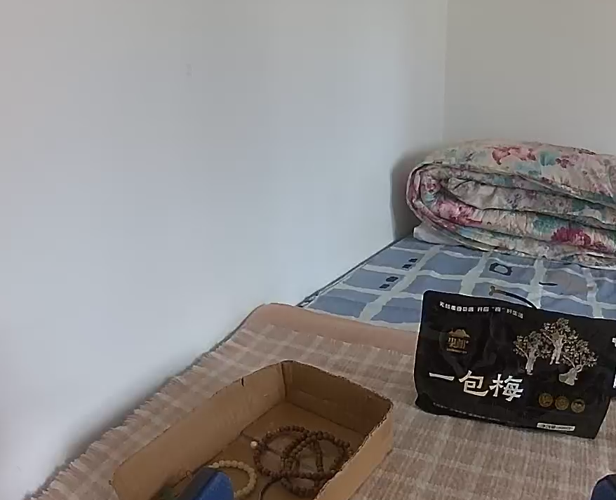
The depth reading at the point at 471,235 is 1191 mm.
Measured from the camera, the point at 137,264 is 555 mm away.
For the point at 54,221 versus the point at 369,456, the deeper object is the point at 54,221.
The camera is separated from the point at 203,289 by 671 mm.
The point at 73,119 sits 442 mm from the camera.
